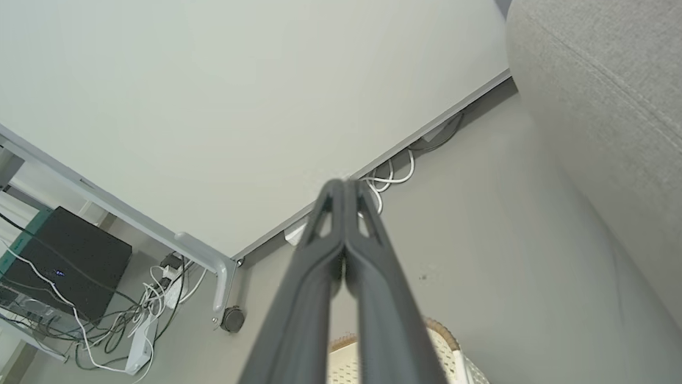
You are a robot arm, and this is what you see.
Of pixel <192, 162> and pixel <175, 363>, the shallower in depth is pixel <192, 162>.
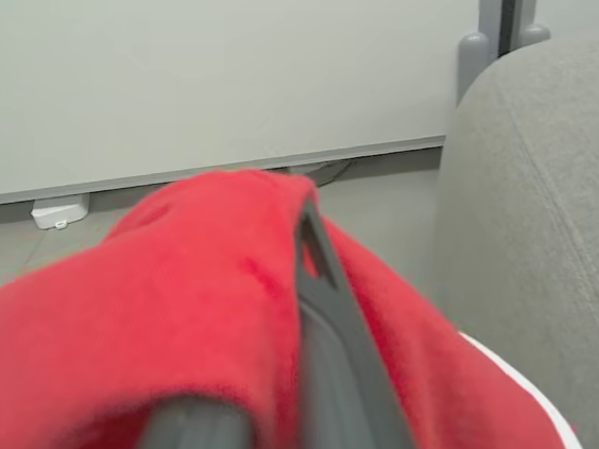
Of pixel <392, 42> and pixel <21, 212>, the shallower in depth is pixel <392, 42>.
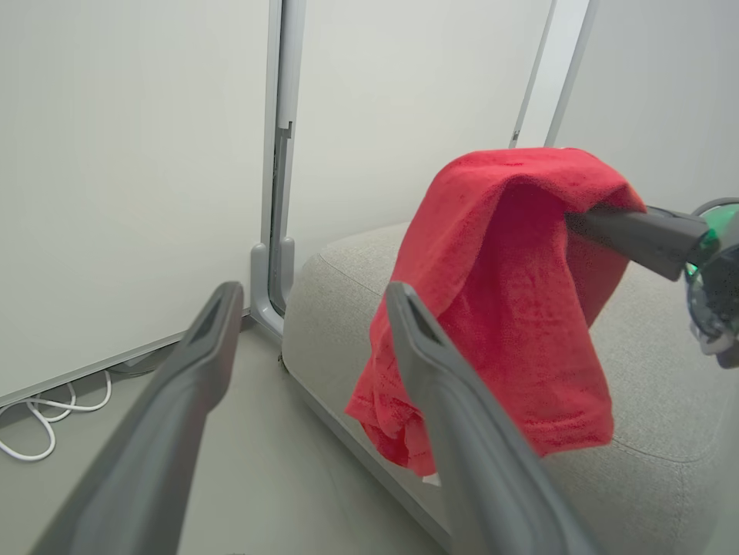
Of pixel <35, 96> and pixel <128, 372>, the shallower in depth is pixel <35, 96>.
